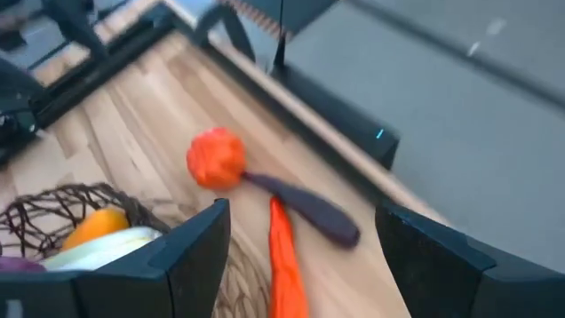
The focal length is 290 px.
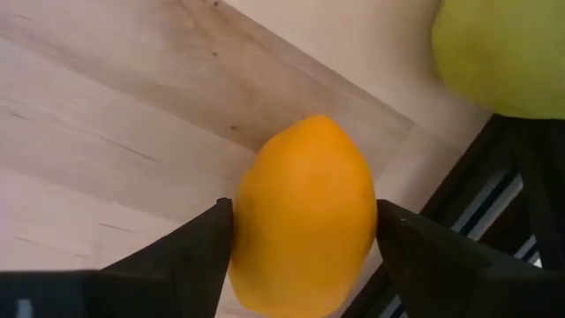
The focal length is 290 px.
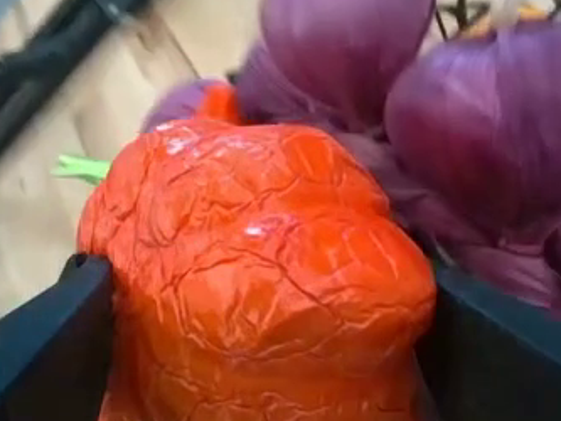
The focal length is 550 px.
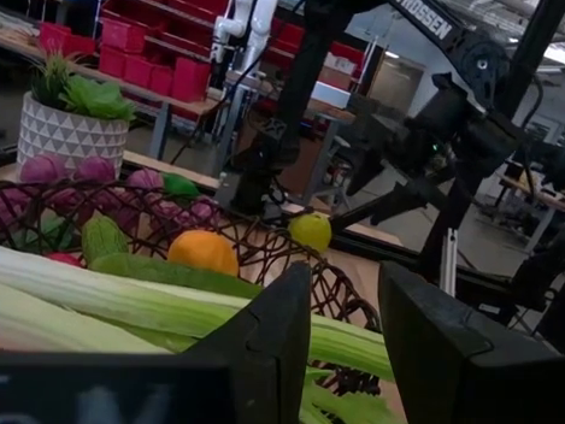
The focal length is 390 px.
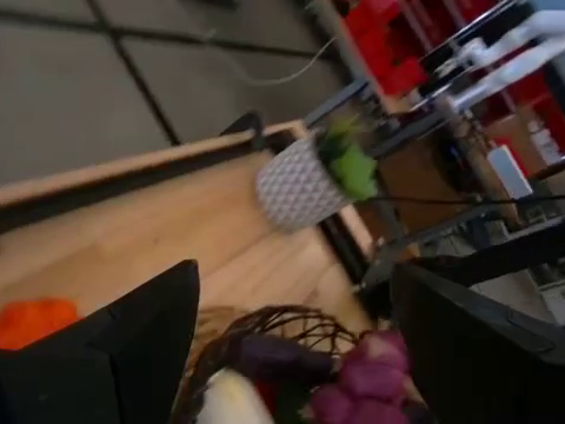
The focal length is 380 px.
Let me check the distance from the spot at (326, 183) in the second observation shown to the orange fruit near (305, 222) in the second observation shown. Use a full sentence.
Measured in 3D, the distance from the spot at (326, 183) in the second observation shown to the orange fruit near (305, 222) in the second observation shown is 0.014 meters.
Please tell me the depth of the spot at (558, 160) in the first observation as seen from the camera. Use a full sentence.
The spot at (558, 160) in the first observation is at a depth of 1.107 meters.
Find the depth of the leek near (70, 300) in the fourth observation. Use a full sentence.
Looking through the camera, the leek near (70, 300) in the fourth observation is about 0.211 meters away.
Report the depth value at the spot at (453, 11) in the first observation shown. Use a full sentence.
The image puts the spot at (453, 11) in the first observation shown at a depth of 1.563 meters.
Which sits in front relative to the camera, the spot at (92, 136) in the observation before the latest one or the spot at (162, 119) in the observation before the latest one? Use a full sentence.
Of the spot at (92, 136) in the observation before the latest one and the spot at (162, 119) in the observation before the latest one, the one in front from the camera's view is the spot at (92, 136) in the observation before the latest one.
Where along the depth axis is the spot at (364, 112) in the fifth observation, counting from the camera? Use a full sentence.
The spot at (364, 112) in the fifth observation lies at roughly 3.365 meters from the camera.
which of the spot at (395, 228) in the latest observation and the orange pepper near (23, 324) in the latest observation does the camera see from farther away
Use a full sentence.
Of the spot at (395, 228) in the latest observation and the orange pepper near (23, 324) in the latest observation, the camera is farther from the spot at (395, 228) in the latest observation.
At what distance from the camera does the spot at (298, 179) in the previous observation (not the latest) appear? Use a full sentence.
Along the camera's viewing axis, the spot at (298, 179) in the previous observation (not the latest) is 2.710 meters out.
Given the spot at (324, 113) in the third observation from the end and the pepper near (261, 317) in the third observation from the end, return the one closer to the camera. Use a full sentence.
Between the spot at (324, 113) in the third observation from the end and the pepper near (261, 317) in the third observation from the end, the one more in the foreground is the pepper near (261, 317) in the third observation from the end.
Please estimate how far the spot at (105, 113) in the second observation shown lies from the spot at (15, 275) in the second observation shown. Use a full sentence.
In the real scene, the spot at (105, 113) in the second observation shown and the spot at (15, 275) in the second observation shown are separated by 0.083 meters, point to point.
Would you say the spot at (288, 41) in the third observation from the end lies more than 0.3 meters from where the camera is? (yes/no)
no
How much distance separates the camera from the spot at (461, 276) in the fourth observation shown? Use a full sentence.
Measured from the camera, the spot at (461, 276) in the fourth observation shown is 0.756 meters away.
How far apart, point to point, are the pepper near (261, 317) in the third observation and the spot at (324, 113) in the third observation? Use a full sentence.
The distance of the pepper near (261, 317) in the third observation from the spot at (324, 113) in the third observation is about 0.083 meters.
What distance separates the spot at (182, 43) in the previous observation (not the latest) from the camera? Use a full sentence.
The camera is separated from the spot at (182, 43) in the previous observation (not the latest) by 3.951 meters.
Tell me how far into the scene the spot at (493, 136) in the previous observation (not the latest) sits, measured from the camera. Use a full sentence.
From where the picture was taken, the spot at (493, 136) in the previous observation (not the latest) is about 0.486 meters away.
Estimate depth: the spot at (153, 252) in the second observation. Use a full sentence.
From where the picture was taken, the spot at (153, 252) in the second observation is about 0.064 meters away.
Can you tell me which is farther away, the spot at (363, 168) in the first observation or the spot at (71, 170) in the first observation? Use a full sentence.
Between the spot at (71, 170) in the first observation and the spot at (363, 168) in the first observation, the one that lies farther from the camera is the spot at (71, 170) in the first observation.
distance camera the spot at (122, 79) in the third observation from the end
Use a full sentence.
Along the camera's viewing axis, the spot at (122, 79) in the third observation from the end is 0.490 meters out.
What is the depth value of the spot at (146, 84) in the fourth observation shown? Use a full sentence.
The camera is separated from the spot at (146, 84) in the fourth observation shown by 2.107 meters.
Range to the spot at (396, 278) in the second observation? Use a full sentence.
The range from the camera to the spot at (396, 278) in the second observation is 0.090 meters.
